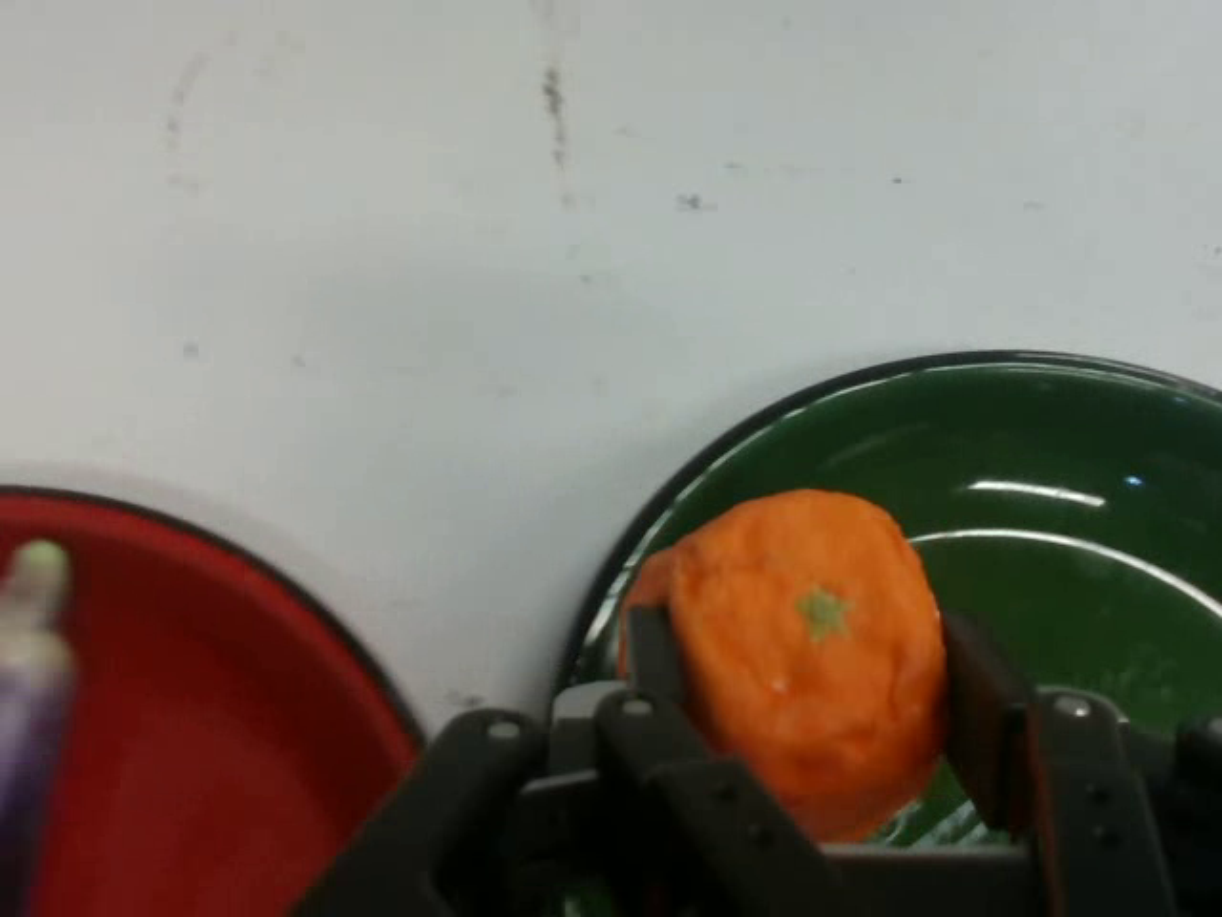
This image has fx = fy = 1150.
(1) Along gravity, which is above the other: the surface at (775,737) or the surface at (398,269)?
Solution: surface at (775,737)
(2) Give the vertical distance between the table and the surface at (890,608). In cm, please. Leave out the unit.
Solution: 10.7
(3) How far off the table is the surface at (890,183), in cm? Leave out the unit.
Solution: 0.0
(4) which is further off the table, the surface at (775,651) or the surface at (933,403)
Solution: surface at (775,651)
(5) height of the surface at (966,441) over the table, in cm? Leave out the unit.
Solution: 1.7
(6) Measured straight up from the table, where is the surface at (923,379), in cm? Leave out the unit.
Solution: 3.0
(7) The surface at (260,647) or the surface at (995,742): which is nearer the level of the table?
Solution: surface at (260,647)
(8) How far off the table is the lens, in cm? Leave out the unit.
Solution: 27.0
